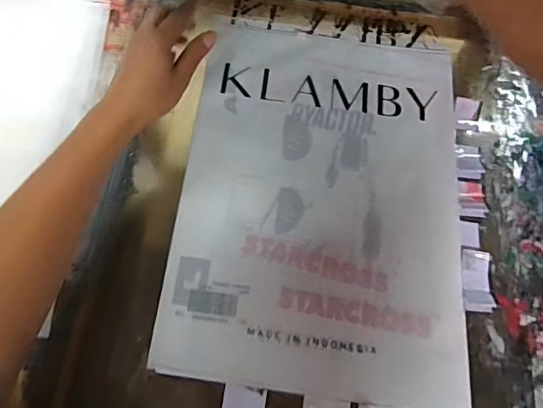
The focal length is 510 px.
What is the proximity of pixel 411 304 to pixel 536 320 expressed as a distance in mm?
123

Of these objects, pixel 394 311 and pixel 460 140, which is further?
pixel 460 140

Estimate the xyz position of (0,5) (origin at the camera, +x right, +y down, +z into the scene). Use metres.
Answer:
(-0.336, -0.244, 0.579)

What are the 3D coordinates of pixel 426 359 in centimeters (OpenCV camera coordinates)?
(14.5, 14.3, 52.7)

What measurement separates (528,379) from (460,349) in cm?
6.5

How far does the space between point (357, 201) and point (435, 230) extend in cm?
8.6

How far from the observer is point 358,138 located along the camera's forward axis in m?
0.594

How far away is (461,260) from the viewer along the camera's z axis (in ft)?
1.835

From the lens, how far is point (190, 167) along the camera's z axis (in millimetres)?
557

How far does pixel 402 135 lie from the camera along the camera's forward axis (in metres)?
0.600

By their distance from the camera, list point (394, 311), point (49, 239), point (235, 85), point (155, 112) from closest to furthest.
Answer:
point (49, 239) → point (155, 112) → point (394, 311) → point (235, 85)

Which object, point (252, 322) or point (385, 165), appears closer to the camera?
point (252, 322)

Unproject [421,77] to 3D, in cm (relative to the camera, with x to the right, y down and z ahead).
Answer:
(18.3, -15.7, 62.3)

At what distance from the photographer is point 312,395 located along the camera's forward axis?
1.663ft

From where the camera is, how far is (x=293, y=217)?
555mm

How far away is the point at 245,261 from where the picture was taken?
21.05 inches

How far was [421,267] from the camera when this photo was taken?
555mm

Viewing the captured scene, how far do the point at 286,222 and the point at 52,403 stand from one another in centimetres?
27.8

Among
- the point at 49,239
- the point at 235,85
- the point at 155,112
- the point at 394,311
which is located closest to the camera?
the point at 49,239

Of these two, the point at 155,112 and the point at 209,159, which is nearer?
the point at 155,112

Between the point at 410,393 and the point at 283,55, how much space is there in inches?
15.14

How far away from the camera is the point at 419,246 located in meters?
0.563

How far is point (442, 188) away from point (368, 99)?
0.131m
